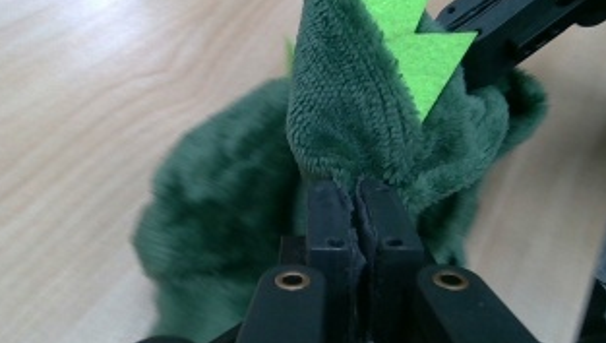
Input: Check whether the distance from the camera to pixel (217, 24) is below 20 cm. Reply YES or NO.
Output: NO.
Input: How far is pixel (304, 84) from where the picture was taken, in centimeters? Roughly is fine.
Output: 11 cm.
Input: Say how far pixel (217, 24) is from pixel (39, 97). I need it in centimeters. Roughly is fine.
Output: 11 cm.
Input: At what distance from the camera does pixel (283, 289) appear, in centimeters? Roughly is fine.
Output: 7 cm.
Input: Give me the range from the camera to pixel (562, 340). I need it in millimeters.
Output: 192 mm.
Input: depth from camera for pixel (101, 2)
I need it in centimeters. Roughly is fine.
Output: 26 cm.
